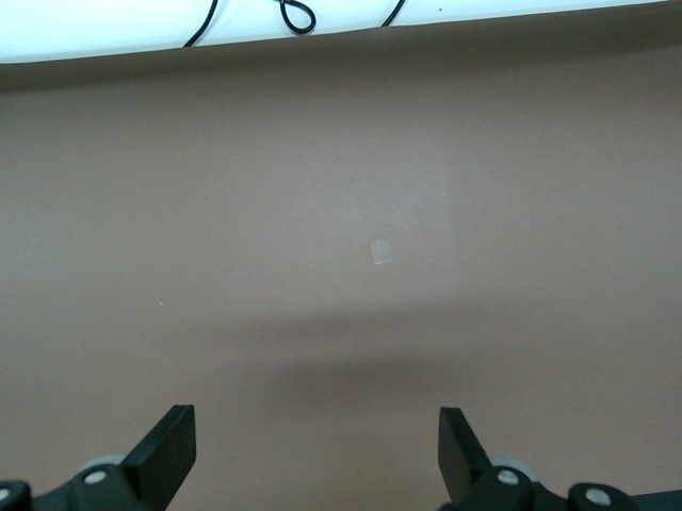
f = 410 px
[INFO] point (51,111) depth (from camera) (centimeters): 54
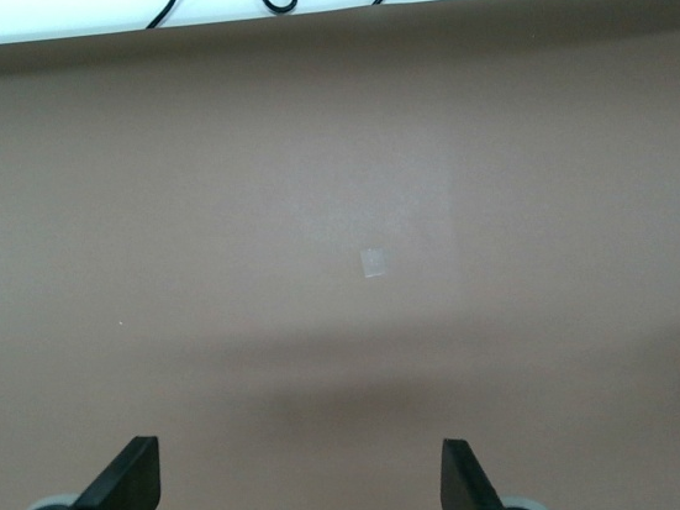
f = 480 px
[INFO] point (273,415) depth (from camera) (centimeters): 53
